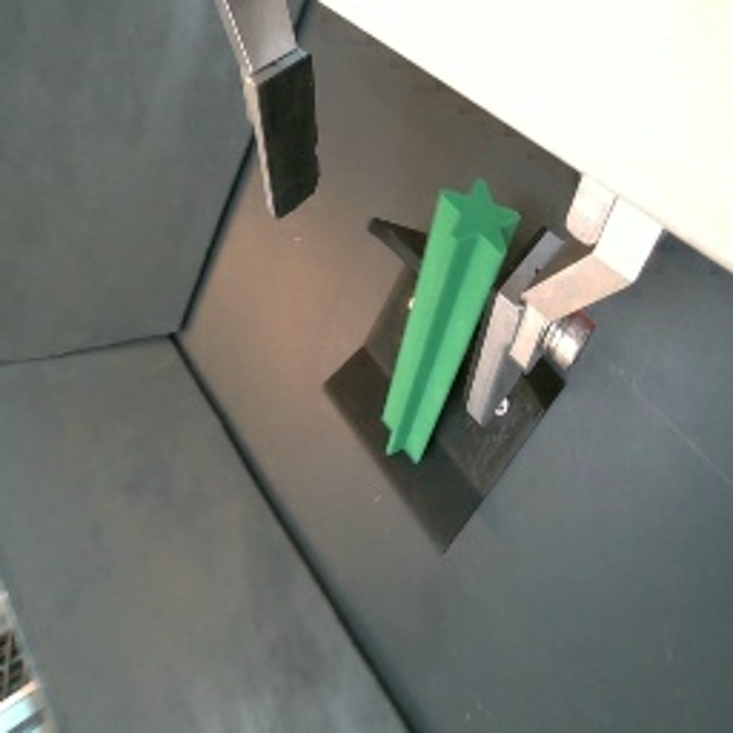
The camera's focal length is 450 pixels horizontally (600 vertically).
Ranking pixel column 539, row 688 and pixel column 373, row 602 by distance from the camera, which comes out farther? pixel column 373, row 602
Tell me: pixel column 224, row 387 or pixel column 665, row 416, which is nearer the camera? pixel column 665, row 416
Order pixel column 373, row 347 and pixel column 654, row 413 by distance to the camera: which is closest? pixel column 654, row 413
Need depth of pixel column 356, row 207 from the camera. 13.4 inches
